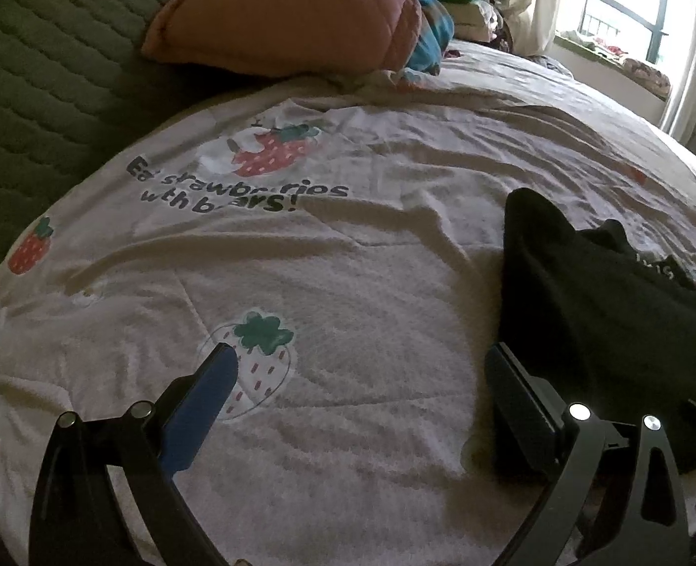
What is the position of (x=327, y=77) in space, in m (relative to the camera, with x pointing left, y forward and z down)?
(0.036, 0.413, -0.332)

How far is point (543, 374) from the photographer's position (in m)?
0.151

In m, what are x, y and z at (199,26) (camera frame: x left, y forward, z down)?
(0.245, 0.311, -0.401)

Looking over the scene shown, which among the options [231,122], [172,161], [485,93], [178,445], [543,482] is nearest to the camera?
[178,445]

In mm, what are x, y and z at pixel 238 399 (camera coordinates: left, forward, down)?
(61, 155, 65)

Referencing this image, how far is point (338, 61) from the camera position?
1.244 ft

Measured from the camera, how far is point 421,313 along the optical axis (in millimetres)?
194

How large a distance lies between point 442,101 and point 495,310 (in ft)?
1.161

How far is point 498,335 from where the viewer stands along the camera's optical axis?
7.17 inches

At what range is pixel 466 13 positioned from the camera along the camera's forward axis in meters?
0.975

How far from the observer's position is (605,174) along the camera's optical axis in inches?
12.76

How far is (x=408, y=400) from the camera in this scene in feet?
0.521

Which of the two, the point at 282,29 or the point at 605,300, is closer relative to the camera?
the point at 605,300

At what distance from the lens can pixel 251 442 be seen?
140mm

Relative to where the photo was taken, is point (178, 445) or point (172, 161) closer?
point (178, 445)

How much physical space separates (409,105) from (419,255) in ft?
0.940

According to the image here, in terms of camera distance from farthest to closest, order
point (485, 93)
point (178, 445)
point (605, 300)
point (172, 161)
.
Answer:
point (485, 93) → point (172, 161) → point (605, 300) → point (178, 445)

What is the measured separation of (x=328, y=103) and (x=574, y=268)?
36.4cm

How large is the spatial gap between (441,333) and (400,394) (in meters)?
0.049

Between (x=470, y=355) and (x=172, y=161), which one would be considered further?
(x=172, y=161)

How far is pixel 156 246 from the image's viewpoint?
0.692ft

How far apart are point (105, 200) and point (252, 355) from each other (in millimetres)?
253

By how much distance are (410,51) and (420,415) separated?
497 millimetres
